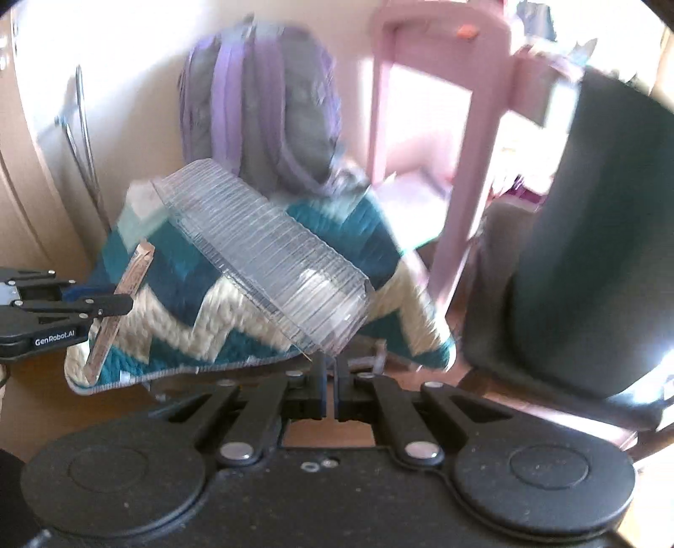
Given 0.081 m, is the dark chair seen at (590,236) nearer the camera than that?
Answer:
Nope.
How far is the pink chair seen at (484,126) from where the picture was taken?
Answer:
That's 0.346 m.
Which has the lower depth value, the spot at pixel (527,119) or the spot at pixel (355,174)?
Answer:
the spot at pixel (527,119)
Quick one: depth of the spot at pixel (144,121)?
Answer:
0.638 m or so.
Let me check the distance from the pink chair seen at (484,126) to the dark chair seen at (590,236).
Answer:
That's roughly 0.238 m.
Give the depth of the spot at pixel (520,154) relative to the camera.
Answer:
0.829 m or so.
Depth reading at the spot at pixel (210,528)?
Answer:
Close to 0.036 m.
